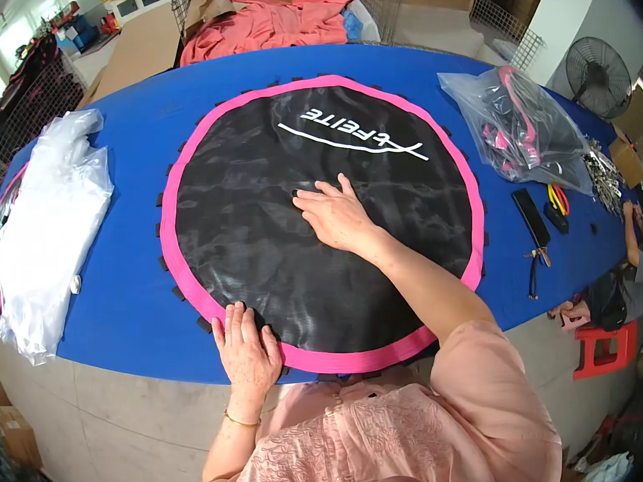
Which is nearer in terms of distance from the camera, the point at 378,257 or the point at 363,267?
the point at 378,257

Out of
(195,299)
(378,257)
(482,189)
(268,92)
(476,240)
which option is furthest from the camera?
(268,92)

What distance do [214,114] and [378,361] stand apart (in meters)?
0.668

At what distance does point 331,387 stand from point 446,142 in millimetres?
623

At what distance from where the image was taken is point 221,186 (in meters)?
0.499

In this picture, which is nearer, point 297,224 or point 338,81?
point 297,224

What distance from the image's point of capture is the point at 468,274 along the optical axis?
435mm

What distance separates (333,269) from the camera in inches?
17.73

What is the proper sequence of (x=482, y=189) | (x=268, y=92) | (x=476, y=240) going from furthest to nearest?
(x=268, y=92) → (x=482, y=189) → (x=476, y=240)

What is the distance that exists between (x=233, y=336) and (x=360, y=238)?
25.6cm

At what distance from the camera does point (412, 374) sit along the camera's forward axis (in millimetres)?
488

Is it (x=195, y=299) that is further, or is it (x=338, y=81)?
(x=338, y=81)

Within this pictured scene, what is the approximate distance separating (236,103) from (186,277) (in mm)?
451

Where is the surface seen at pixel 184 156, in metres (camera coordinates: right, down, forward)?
(-0.321, -0.199, 0.526)

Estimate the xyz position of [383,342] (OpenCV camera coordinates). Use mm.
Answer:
(107, 174, 413)

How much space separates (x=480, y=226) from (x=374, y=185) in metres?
0.261

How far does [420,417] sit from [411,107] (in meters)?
0.681

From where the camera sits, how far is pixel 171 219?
0.480 metres

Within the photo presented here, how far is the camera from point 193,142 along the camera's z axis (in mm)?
539

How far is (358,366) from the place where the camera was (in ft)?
1.315

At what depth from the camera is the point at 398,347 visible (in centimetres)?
40.9

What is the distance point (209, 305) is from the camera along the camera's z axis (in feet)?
1.393

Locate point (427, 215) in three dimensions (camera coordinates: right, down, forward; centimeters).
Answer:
(21.4, -5.2, 49.1)
